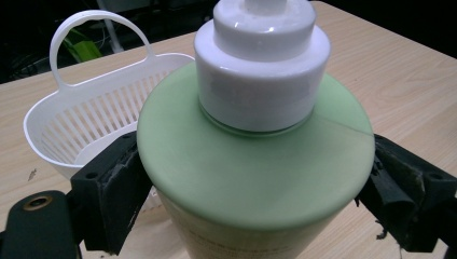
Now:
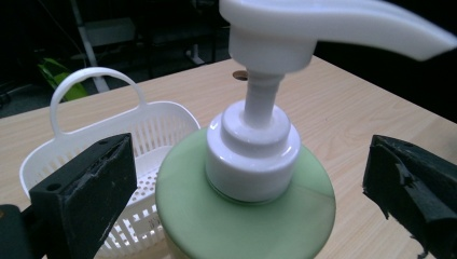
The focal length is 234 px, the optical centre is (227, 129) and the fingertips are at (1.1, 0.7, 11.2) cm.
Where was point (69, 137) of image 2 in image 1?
[74, 90]
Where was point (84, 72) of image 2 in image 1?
[83, 15]
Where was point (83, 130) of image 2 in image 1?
[88, 82]
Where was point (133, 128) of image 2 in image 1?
[142, 84]
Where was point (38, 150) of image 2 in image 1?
[41, 102]
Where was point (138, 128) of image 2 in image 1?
[147, 84]
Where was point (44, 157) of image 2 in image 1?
[50, 109]
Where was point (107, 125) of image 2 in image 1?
[113, 78]
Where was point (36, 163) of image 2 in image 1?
[41, 116]
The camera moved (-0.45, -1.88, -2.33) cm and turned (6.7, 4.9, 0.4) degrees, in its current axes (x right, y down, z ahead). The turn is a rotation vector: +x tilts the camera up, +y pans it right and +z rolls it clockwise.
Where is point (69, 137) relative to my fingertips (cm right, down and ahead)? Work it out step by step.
Match in image 1: (74, 90)
Lens distortion: small
Corrected for the turn = (74, 90) rotated by (-6.7, -4.9, -0.4) degrees = (46, 117)
Shift in x = 46 - 69 = -23 px
Pixels from centre = 46 - 227 = -181 px
Depth = (focal length * move right - pixels from centre * move ahead) / shift = (234 * (-0.45) - (-181) * (-2.33)) / (-23) = (-105.3 - 421.73) / (-23) = -527.03 / (-23) = 22.9 cm
Right of the camera = (x - centre x) * depth / focal length = (69 - 227) * 22.9 / 234 = -15.5 cm
Down from the camera = (y - centre y) * depth / focal length = (137 - 129) * 22.9 / 234 = 0.8 cm
Offset = (right, down, depth) - fingertips = (-15.5, 0.8, 22.9) - (1.1, 0.7, 11.2) = (-16.6, 0.1, 11.7) cm
If I closed now, would that point be between the fingertips? no
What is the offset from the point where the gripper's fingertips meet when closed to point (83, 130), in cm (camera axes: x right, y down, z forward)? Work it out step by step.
Match in image 1: (88, 82)
Lens distortion: small
Corrected for the turn = (88, 82) rotated by (-6.7, -4.9, -0.4) degrees = (62, 109)
Shift in x = 62 - 83 = -21 px
Pixels from centre = 62 - 227 = -165 px
Depth = (focal length * move right - pixels from centre * move ahead) / shift = (234 * (-0.45) - (-165) * (-2.33)) / (-21) = (-105.3 - 384.45) / (-21) = -489.75 / (-21) = 23.3 cm
Right of the camera = (x - centre x) * depth / focal length = (83 - 227) * 23.3 / 234 = -14.3 cm
Down from the camera = (y - centre y) * depth / focal length = (130 - 129) * 23.3 / 234 = 0.1 cm
Offset = (right, down, depth) - fingertips = (-14.3, 0.1, 23.3) - (1.1, 0.7, 11.2) = (-15.4, -0.6, 12.1) cm
If I closed now, would that point be between the fingertips? no
